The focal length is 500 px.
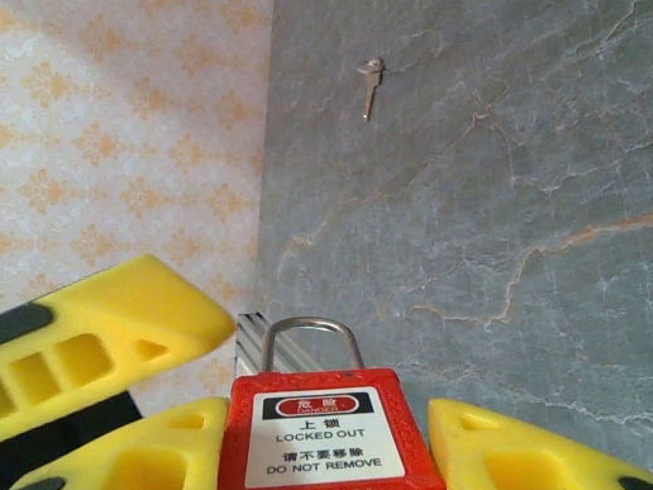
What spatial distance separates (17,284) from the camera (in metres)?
0.669

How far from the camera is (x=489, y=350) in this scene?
293mm

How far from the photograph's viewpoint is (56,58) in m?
0.648

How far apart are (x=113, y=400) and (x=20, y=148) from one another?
0.609 metres

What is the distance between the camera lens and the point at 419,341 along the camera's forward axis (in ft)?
1.169

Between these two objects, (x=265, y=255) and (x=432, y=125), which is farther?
(x=265, y=255)

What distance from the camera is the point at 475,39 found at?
0.306 metres

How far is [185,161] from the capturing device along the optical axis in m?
0.737

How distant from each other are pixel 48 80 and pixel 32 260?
24.0cm

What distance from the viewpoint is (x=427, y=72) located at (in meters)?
0.352

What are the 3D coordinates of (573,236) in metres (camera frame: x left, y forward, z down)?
(-0.122, 0.240, -0.004)

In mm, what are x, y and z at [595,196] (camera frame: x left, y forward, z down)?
(-127, 229, -23)

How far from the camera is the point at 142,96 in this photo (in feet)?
2.292

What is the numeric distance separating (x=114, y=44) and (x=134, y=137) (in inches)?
4.94

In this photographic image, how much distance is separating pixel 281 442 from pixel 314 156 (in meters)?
0.473

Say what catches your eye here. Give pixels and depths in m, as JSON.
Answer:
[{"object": "grey table", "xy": [535, 127], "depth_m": 0.262}, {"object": "key", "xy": [373, 81], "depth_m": 0.418}]

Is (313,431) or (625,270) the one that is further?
(625,270)

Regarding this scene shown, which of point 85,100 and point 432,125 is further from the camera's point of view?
point 85,100
